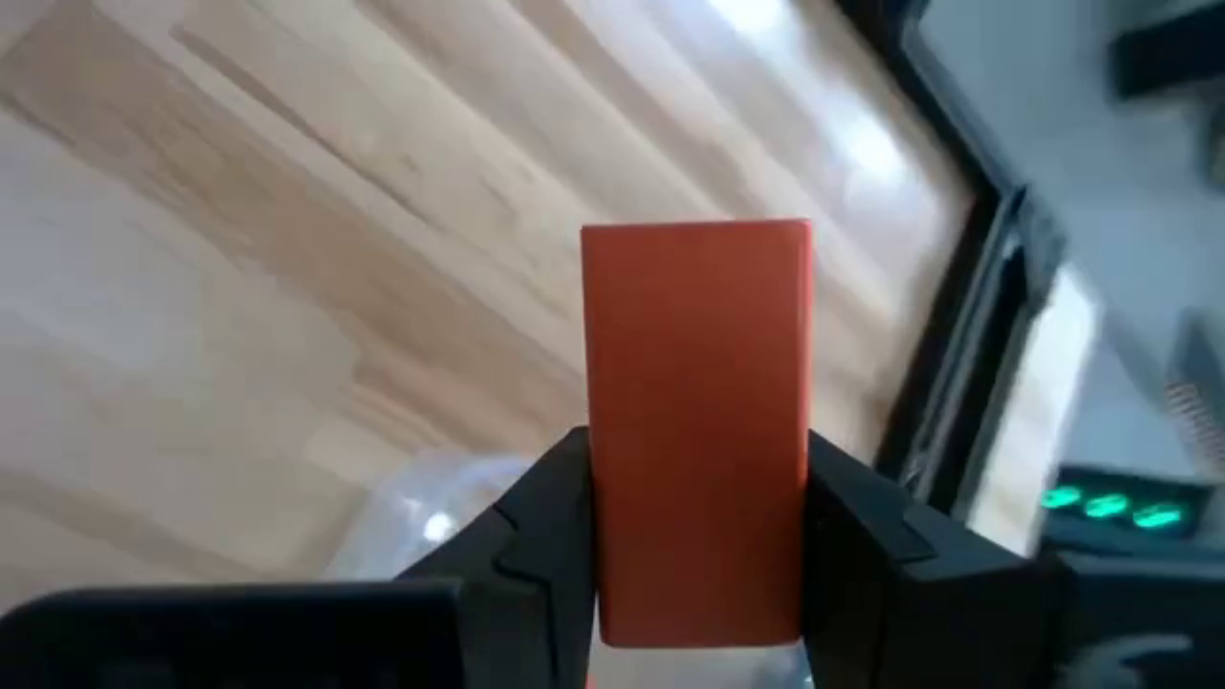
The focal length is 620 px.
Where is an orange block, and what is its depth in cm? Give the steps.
Pixel: (695, 286)
Opposite edges: (696, 224), (696, 645)
Size in pixels = 645 − 224 = 421 px
True size ≈ 5.7 cm
Depth = focal length × true size / size in pixels = 620 × 5.7 / 421 = 8.4 cm
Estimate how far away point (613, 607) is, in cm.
8.4
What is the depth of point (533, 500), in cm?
7.7
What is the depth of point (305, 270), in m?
0.20
